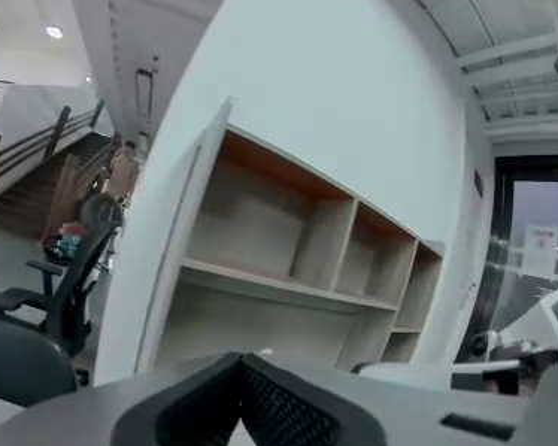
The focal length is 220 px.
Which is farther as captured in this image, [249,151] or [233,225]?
[233,225]

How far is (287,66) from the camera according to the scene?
0.54m

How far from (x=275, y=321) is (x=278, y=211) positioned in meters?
0.28

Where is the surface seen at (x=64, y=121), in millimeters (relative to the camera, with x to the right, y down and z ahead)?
(-4236, -2257, 3211)

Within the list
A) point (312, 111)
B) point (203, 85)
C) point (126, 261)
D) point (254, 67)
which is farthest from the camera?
point (312, 111)

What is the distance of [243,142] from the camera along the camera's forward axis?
35.9 centimetres

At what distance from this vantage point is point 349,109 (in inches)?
25.76

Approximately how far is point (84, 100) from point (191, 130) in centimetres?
539.9

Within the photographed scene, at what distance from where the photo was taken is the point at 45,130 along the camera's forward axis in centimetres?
292.4

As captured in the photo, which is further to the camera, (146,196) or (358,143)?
(358,143)

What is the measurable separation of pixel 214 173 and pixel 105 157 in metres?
5.03

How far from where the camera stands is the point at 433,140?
97.6 cm

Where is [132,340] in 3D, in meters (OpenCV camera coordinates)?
(-0.291, 0.236, 0.353)

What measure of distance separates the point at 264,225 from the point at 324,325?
1.205 feet

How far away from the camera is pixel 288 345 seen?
57.3 cm

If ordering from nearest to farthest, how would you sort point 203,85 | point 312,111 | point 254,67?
point 203,85 < point 254,67 < point 312,111

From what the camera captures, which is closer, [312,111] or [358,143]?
[312,111]

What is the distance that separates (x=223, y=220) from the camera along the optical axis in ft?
1.52

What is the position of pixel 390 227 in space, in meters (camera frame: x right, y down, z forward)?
(0.312, 0.008, 0.617)

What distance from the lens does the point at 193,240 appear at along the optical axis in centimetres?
43.1

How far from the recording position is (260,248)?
1.691 feet

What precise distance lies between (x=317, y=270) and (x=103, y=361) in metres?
0.51

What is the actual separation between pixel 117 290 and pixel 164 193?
0.21m
